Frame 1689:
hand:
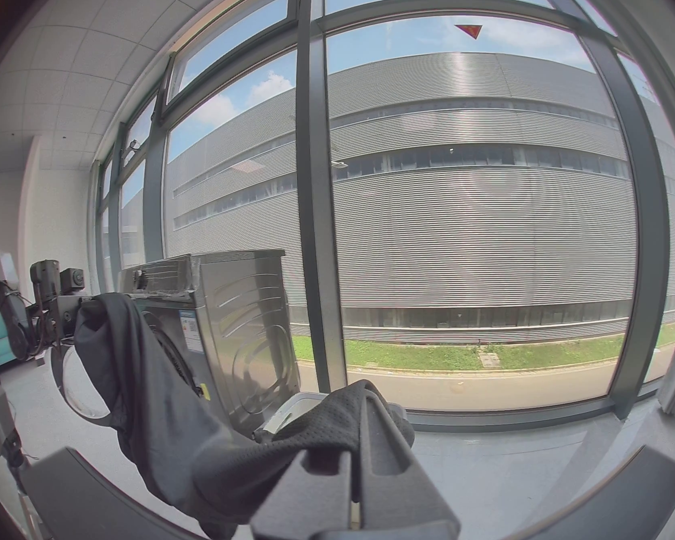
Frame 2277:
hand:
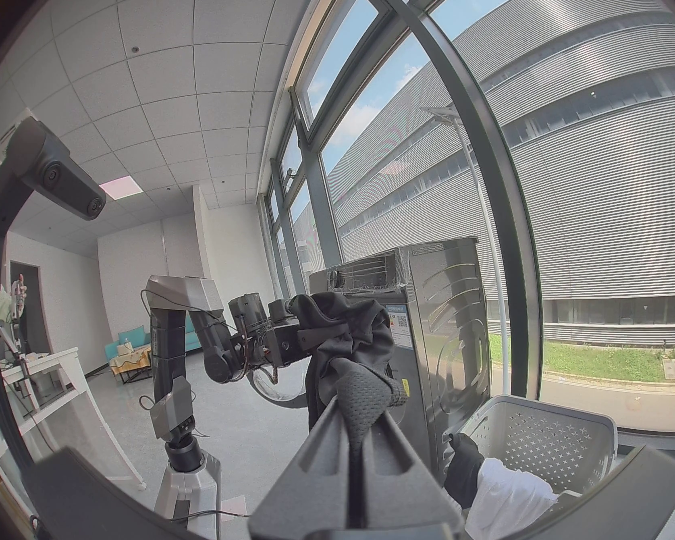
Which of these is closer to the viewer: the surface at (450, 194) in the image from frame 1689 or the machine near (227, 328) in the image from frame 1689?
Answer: machine near (227, 328) in the image from frame 1689
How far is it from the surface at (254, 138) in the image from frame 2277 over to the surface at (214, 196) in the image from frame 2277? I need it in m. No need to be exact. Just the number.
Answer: 1.91
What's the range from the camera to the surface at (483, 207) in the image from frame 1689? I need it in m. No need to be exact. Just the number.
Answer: 0.55
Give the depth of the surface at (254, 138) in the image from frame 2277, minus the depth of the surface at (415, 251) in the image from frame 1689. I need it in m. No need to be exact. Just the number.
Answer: 1.99
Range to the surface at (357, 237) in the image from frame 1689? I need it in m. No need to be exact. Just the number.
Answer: 0.74
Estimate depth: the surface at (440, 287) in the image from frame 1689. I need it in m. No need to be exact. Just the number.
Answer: 0.63
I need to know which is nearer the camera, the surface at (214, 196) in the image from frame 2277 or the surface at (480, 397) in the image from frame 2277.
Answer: surface at (480, 397) in the image from frame 2277
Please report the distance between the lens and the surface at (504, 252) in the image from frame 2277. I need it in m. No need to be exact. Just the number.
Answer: 0.49
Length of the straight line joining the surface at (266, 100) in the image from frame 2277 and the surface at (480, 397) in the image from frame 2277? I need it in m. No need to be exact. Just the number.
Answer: 3.13
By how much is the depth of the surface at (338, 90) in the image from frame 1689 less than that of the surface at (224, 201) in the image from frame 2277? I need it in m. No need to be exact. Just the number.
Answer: 3.60
